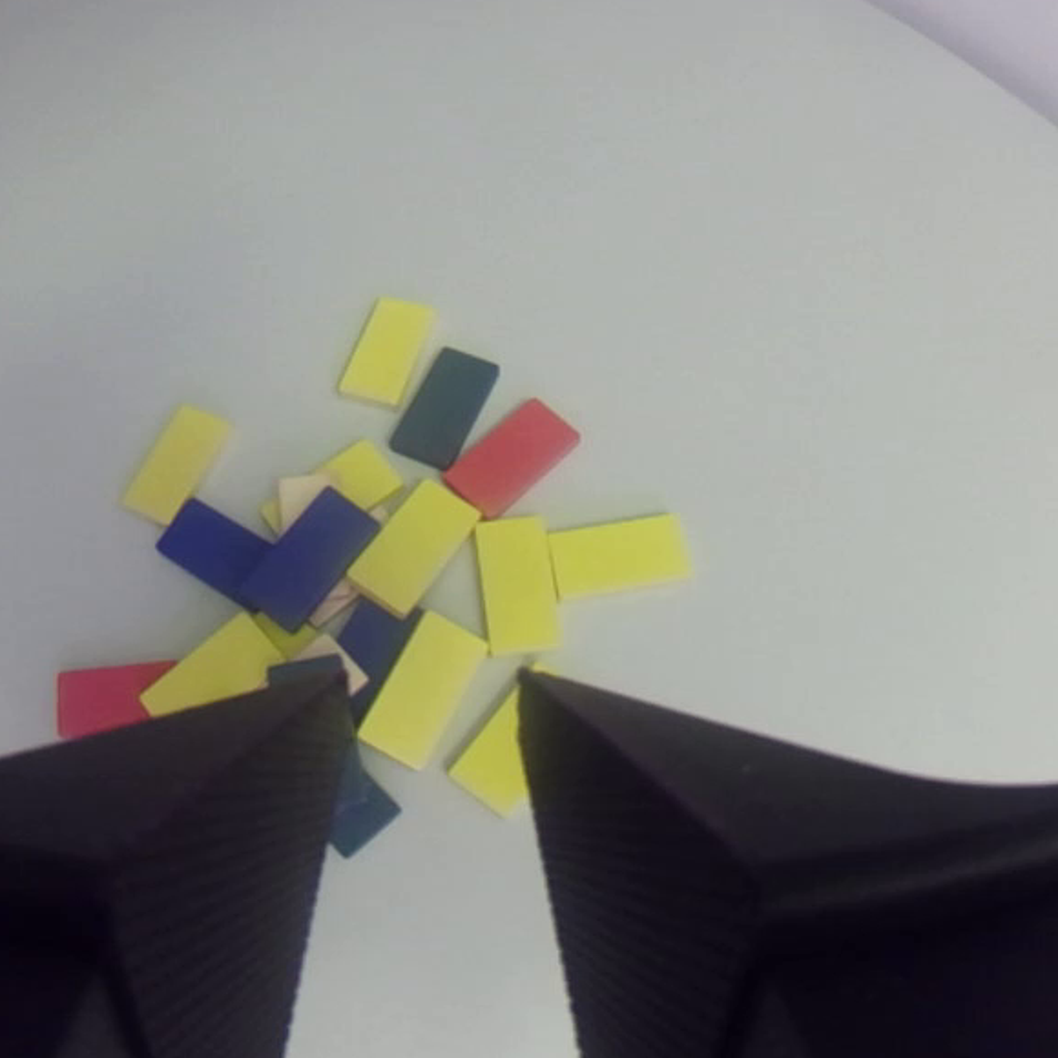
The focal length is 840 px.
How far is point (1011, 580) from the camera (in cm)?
23.7
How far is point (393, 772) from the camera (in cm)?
22.6
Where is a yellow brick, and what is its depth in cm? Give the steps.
Position in the image: (424, 688)
Edges: (387, 754), (459, 625)
Size in pixels = √((459 - 387)² + (754 - 625)²) = 148 px
Physical size ≈ 4.2 cm
Distance from the camera = focal length · physical size / size in pixels = 840 · 4.2 / 148 = 23.8 cm
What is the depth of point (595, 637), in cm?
24.1
